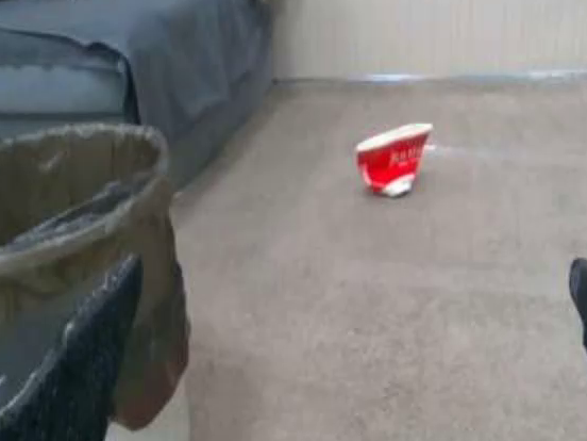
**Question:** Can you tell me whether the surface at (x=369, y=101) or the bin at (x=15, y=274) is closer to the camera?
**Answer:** The bin at (x=15, y=274).

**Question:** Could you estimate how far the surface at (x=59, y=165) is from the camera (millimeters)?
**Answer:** 551 mm.

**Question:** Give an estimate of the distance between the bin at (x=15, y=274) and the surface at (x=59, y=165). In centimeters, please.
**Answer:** 23 cm.

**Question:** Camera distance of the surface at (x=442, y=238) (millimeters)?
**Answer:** 836 mm.

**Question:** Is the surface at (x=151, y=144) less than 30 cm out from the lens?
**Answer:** No.

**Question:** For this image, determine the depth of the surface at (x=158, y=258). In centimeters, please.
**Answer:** 43 cm.

